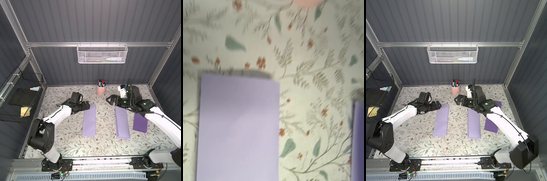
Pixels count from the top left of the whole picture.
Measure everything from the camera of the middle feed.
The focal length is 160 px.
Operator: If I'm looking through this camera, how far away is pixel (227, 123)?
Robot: 19.4 cm
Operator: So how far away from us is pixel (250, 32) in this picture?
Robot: 23.1 cm
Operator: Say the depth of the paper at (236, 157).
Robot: 19.5 cm
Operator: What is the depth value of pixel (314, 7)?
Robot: 31.6 cm
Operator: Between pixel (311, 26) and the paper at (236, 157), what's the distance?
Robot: 24.3 cm
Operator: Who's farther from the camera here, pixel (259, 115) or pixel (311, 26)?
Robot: pixel (311, 26)
